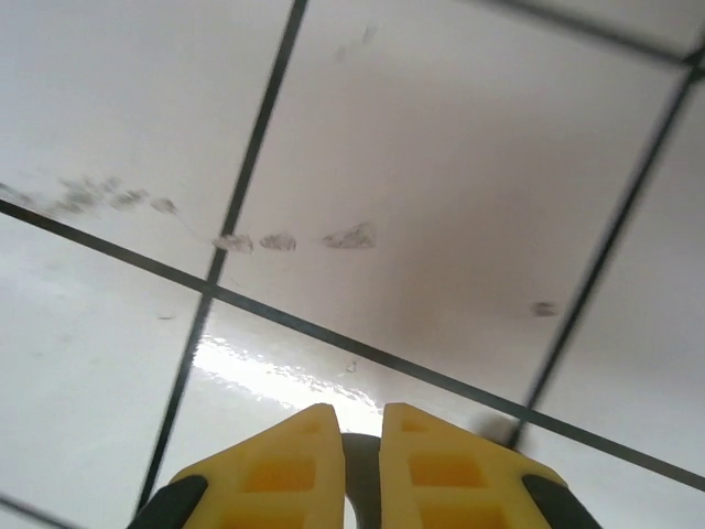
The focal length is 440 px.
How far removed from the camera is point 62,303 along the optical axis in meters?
0.136

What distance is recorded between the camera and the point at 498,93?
0.113m

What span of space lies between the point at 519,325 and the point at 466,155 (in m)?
0.049

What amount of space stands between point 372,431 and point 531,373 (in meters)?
0.049

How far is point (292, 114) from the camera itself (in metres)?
0.119

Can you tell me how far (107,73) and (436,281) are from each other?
0.111m

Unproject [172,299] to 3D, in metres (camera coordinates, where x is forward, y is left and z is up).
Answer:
(0.131, 0.055, -0.009)

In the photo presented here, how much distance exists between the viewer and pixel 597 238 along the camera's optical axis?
116 millimetres

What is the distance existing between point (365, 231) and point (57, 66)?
0.101 meters

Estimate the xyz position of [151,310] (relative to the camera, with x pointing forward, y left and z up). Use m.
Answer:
(0.133, 0.062, -0.013)

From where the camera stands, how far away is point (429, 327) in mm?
124

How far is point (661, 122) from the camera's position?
110 millimetres

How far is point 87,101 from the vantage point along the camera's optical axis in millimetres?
125

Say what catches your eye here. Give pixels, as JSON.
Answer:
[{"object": "black earbud", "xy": [360, 468]}]

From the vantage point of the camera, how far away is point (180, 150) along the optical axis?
124 mm
